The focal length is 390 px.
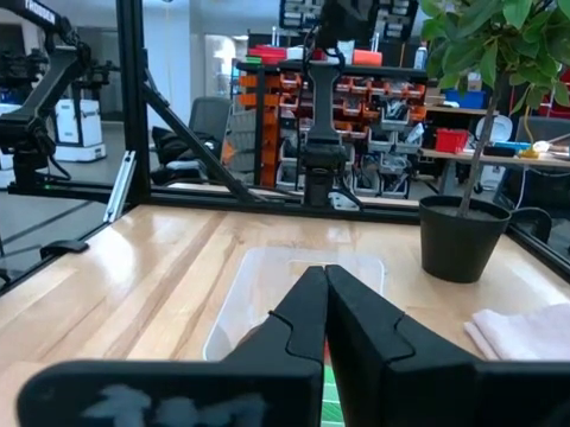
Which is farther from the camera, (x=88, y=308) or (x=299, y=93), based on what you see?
(x=299, y=93)

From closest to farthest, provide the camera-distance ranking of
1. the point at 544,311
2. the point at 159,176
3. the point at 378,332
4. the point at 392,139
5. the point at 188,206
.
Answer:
the point at 378,332, the point at 544,311, the point at 188,206, the point at 159,176, the point at 392,139

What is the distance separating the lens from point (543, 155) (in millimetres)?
2308

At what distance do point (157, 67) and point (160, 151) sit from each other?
314.7 centimetres

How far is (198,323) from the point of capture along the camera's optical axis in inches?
15.99

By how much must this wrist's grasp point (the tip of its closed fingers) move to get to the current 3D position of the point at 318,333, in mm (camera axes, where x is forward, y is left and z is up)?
(-44, 5, -2)

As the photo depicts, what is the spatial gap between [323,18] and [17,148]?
0.633m

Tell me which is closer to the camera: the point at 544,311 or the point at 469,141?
the point at 544,311

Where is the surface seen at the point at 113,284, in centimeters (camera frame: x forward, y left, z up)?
(47.1, 21.1, -8.7)

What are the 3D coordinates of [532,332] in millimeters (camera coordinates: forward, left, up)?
(392, -256, -123)

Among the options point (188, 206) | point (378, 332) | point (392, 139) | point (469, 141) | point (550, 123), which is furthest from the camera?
point (550, 123)

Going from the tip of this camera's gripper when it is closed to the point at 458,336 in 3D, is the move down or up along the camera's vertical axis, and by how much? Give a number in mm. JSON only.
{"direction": "down", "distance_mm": 113}

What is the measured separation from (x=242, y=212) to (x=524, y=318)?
501 mm

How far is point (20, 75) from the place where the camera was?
3.211 m

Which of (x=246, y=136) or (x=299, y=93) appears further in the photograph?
(x=246, y=136)

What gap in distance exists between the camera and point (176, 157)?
215.9 cm

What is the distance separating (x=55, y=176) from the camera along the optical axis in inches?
31.43

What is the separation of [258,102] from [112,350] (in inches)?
94.62

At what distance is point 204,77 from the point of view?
4891 millimetres

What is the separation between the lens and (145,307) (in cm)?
42.7

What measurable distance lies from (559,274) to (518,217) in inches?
7.11

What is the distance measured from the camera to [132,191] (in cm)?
75.0

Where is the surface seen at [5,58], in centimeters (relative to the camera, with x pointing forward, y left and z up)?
(311.9, 229.5, 127.1)

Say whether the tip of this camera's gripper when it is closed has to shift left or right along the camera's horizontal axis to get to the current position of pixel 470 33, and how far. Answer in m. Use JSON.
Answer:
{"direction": "right", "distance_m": 0.176}

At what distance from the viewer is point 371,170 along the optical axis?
2.321 m

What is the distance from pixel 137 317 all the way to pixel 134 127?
1.415 feet

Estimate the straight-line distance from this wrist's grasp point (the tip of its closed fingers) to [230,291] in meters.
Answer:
0.378
